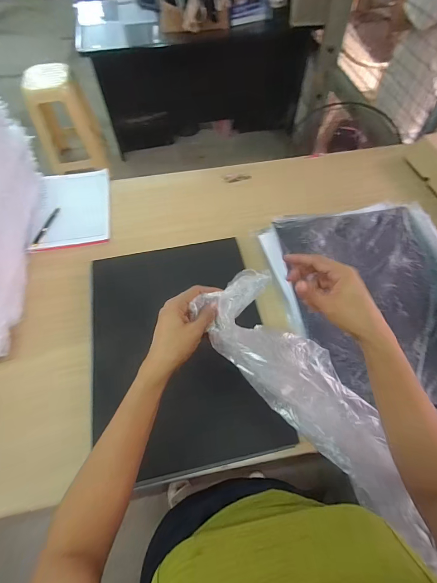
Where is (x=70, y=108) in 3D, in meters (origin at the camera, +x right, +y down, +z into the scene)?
(-1.063, -1.317, 2.184)

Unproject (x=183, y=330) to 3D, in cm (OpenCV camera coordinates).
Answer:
(-4.3, 4.7, 37.8)

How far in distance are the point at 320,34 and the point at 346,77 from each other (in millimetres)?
648

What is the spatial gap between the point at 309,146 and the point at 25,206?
2.285 metres

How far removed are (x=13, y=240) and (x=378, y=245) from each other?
0.929m

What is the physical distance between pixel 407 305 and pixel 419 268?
0.387 feet

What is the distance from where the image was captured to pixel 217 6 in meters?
1.836

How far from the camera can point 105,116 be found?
7.672 ft

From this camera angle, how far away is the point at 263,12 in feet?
6.614

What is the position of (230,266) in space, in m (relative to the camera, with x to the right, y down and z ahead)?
(0.033, -0.071, 0.859)

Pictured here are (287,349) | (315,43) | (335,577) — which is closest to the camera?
(335,577)

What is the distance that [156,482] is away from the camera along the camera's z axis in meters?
0.546

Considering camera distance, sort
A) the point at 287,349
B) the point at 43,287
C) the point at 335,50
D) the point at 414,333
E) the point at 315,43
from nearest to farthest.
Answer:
the point at 287,349
the point at 414,333
the point at 43,287
the point at 335,50
the point at 315,43

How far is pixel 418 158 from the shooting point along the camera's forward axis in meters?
0.990

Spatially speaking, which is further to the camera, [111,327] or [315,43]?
[315,43]

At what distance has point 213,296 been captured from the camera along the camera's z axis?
405 millimetres

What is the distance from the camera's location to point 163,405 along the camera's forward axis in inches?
23.05

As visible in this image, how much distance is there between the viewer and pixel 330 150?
1.381 metres

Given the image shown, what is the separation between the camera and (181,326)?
38.0cm

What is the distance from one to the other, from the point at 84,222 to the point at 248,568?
0.896m

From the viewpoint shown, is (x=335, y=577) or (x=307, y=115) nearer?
(x=335, y=577)

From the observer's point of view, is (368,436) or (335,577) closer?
(335,577)

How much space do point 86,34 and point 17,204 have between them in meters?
2.149
